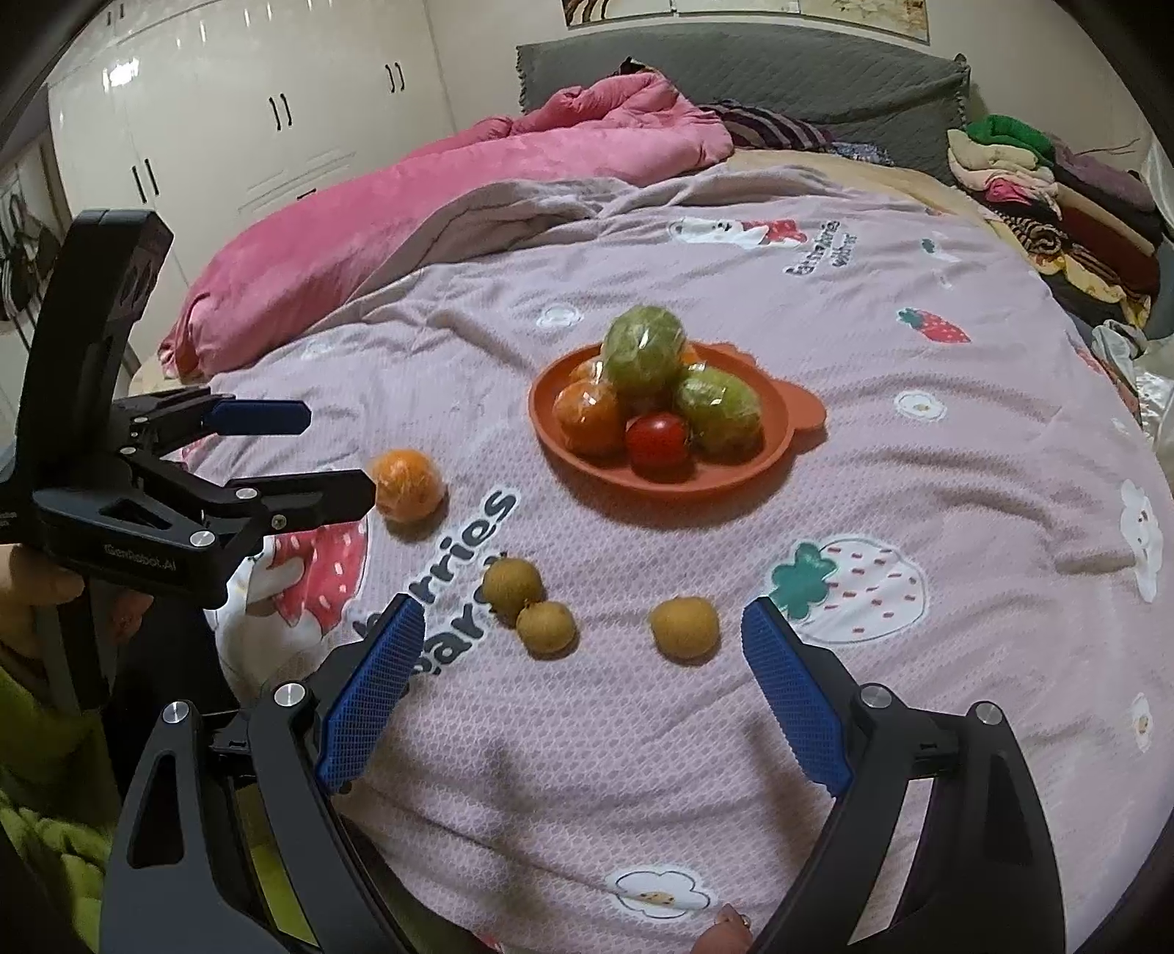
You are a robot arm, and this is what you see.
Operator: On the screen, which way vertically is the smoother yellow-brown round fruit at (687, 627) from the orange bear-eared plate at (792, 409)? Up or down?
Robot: down
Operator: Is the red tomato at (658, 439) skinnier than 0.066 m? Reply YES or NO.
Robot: YES
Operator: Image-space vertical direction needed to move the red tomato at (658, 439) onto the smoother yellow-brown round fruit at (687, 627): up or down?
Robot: down
